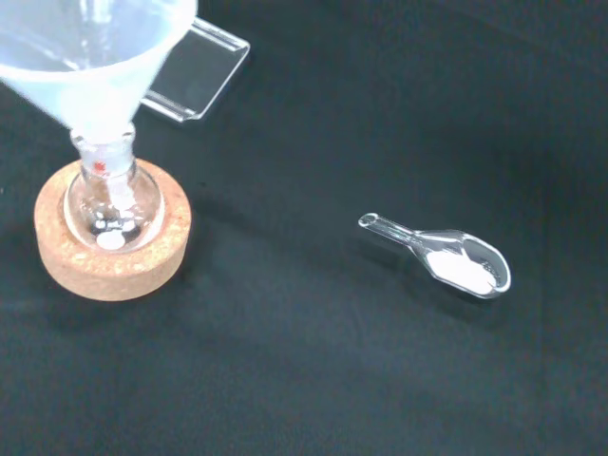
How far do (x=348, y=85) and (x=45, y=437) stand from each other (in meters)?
0.333

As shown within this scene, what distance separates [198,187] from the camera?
37.6 centimetres

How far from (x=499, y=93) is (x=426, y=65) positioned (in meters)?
0.071

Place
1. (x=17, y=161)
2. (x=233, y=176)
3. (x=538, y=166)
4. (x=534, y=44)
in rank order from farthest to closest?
(x=534, y=44) > (x=538, y=166) > (x=233, y=176) > (x=17, y=161)

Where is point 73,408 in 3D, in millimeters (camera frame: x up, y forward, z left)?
(-87, 283, 112)

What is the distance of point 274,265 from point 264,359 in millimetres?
61

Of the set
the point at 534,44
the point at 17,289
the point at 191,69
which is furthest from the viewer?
the point at 534,44

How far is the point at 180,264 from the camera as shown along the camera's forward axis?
34.1 cm

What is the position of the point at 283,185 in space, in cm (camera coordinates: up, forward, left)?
(3.0, 39.6, 1.6)

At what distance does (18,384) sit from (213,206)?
14.8cm

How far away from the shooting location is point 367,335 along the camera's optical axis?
0.349 meters

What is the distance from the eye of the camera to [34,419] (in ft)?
0.904

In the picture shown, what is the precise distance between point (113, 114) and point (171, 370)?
13.9 cm

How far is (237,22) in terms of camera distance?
1.574 feet

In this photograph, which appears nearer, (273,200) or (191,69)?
(273,200)

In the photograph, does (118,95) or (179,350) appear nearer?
(118,95)

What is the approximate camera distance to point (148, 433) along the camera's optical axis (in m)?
0.285

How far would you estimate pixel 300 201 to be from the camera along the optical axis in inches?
15.46

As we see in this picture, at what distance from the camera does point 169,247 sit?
1.020 feet

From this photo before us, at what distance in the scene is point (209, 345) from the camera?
12.55 inches

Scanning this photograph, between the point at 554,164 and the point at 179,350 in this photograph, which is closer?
the point at 179,350

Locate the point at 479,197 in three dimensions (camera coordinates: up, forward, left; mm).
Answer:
(24, 443, -131)

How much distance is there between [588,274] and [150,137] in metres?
0.327
